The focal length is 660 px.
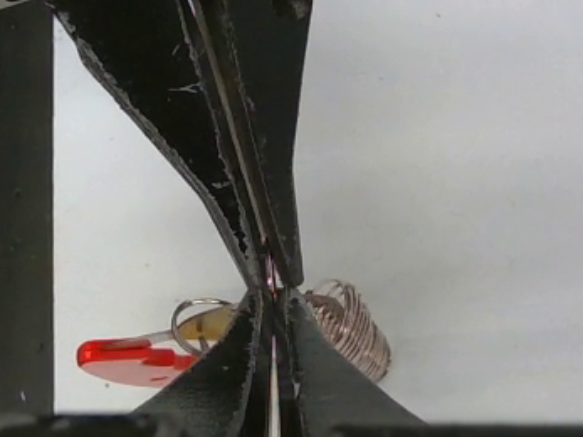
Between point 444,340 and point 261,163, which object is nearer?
point 261,163

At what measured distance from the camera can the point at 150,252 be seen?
1.024ft

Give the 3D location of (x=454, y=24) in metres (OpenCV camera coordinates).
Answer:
(0.091, -0.109, 0.371)

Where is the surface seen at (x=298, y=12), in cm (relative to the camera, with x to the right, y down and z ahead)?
(0.1, -3.6, 11.4)

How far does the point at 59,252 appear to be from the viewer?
1.019ft

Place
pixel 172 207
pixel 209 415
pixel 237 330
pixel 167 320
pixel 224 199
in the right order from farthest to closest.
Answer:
pixel 172 207, pixel 167 320, pixel 224 199, pixel 237 330, pixel 209 415

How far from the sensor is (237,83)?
4.71 inches

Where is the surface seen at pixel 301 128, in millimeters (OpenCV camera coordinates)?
(5, -46, 341)

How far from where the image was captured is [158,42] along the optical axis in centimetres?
10.9

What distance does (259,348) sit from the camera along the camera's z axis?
10.5cm

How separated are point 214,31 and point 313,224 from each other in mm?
214

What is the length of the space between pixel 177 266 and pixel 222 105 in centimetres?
19.8

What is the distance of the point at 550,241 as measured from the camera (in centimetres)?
32.5

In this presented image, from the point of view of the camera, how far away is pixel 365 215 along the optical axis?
32.5 cm

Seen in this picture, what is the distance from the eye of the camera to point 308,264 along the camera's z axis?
313 mm

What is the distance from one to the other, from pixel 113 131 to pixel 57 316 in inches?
3.85

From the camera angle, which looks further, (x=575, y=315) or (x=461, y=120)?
(x=461, y=120)

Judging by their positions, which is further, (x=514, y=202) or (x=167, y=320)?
(x=514, y=202)

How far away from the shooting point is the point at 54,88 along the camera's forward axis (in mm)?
344

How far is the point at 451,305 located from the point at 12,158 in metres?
0.233

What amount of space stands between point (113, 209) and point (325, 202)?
0.341 feet

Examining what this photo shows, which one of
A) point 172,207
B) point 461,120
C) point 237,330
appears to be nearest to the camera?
point 237,330

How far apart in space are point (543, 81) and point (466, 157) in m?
0.067
